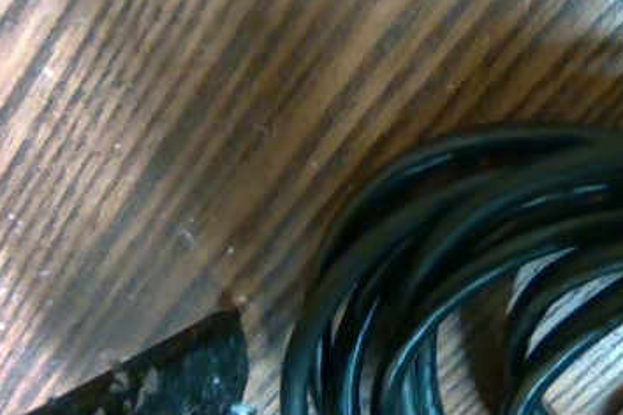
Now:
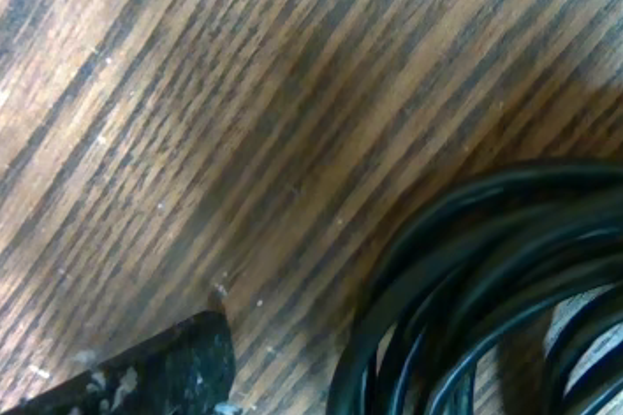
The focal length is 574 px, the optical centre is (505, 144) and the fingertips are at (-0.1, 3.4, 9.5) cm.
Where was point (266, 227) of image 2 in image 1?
[235, 170]
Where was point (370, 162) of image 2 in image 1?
[346, 100]
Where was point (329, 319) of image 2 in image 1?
[300, 272]
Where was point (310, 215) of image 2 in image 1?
[282, 157]
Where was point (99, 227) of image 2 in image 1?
[51, 169]
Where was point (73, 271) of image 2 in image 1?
[24, 216]
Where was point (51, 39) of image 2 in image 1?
out of view
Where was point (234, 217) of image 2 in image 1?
[201, 158]
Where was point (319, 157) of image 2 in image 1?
[290, 94]
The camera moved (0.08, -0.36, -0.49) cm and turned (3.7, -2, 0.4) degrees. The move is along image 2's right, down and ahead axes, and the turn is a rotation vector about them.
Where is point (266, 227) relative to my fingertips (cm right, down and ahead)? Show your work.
Same point in image 1: (235, 170)
Lens distortion: small
With the camera's turn undone = (235, 170) rotated by (-3.7, 2, -0.4) degrees = (258, 208)
Shift in y = 208 - 227 = -19 px
Pixels from centre = 208 - 144 = 64 px
Depth = (focal length * move down - pixels from centre * move ahead) / shift = (574 * (-0.36) - 64 * (-0.49)) / (-19) = (-206.64 - (-31.36)) / (-19) = -175.28 / (-19) = 9.2 cm
Right of the camera = (x - centre x) * depth / focal length = (266 - 505) * 9.2 / 574 = -3.8 cm
Down from the camera = (y - centre y) * depth / focal length = (227 - 144) * 9.2 / 574 = 1.3 cm
Offset = (right, down, depth) - fingertips = (-3.8, 1.3, 9.2) - (-0.1, 3.4, 9.5) = (-3.7, -2.1, -0.3) cm
If I closed now, would that point be between the fingertips? no
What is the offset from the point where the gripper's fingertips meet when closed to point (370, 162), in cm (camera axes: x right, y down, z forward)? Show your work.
Same point in image 1: (346, 100)
Lens distortion: small
With the camera's turn undone = (346, 100) rotated by (-3.7, 2, -0.4) degrees = (368, 138)
Shift in y = 138 - 162 = -24 px
Pixels from centre = 138 - 144 = -6 px
Depth = (focal length * move down - pixels from centre * move ahead) / shift = (574 * (-0.36) - (-6) * (-0.49)) / (-24) = (-206.64 - 2.94) / (-24) = -209.58 / (-24) = 8.7 cm
Right of the camera = (x - centre x) * depth / focal length = (370 - 505) * 8.7 / 574 = -2.0 cm
Down from the camera = (y - centre y) * depth / focal length = (162 - 144) * 8.7 / 574 = 0.3 cm
Offset = (right, down, depth) - fingertips = (-2.0, 0.3, 8.7) - (-0.1, 3.4, 9.5) = (-1.9, -3.1, -0.8) cm
If I closed now, would that point be between the fingertips? no
